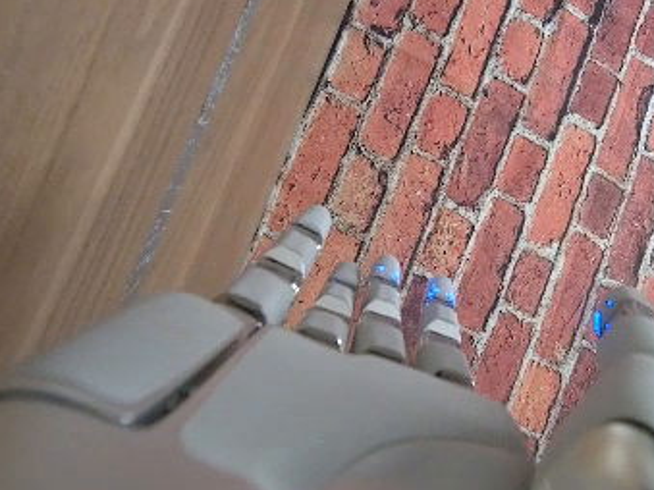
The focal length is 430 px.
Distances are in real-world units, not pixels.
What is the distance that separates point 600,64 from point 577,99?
0.232 ft

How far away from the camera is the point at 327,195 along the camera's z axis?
61.5cm

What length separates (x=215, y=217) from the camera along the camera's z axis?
0.455 metres

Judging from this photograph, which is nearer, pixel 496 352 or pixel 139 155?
pixel 139 155

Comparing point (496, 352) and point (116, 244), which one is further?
point (496, 352)

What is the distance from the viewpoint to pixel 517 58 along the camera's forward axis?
2.022 ft

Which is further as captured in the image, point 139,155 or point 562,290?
point 562,290

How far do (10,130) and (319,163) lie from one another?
1.424 ft

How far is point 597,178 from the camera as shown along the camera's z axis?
1.960ft

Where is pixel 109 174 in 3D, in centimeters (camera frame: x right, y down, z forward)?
(-11.6, -3.6, 27.4)

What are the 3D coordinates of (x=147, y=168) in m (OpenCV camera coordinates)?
(-0.109, -0.045, 0.310)

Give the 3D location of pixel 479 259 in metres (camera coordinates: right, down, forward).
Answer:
(0.225, 0.019, 0.596)

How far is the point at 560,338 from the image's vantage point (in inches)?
22.89

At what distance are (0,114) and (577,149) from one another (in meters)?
0.656

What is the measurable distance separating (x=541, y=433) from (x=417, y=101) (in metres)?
0.488

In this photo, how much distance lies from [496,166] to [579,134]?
5.87 inches

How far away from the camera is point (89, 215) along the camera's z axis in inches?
10.80

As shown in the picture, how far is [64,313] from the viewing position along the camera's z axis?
0.288 metres

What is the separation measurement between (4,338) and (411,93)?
52.6 centimetres

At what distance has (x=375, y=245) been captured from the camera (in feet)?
1.984

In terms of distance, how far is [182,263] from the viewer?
42.3 cm
